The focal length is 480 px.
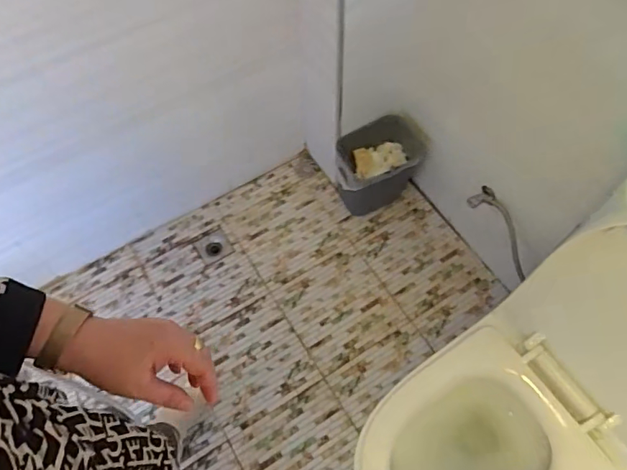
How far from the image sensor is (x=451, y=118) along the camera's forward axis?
1339 mm

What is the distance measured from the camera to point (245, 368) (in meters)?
1.337

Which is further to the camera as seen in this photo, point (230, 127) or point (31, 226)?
point (230, 127)

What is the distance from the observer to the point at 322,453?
1.234m

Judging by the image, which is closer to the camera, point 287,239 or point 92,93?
point 92,93

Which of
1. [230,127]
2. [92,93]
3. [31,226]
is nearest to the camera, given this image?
[92,93]

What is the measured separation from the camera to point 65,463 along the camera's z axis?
0.300m

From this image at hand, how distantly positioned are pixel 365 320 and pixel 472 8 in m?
0.850

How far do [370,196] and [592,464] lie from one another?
36.63 inches

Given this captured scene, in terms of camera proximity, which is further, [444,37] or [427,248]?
[427,248]

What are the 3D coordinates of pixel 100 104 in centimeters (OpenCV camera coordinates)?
(-50.1, -30.6, 112.9)

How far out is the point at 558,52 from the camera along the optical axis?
1.142 m

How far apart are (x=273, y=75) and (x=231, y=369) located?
809 mm

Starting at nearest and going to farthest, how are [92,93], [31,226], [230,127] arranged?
[92,93]
[31,226]
[230,127]

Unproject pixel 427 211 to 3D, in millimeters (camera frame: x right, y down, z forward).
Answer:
(366, -75, 1546)

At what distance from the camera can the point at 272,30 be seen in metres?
1.152

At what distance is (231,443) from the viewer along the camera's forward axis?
49.11 inches

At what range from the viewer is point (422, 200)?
5.050ft

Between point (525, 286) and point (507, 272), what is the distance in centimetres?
56.9

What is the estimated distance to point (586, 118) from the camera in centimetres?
118.8

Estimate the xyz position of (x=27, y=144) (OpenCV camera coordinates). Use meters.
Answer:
(-0.648, -0.206, 1.091)

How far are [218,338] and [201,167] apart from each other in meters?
0.525

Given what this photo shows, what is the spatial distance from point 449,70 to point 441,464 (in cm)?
96.0
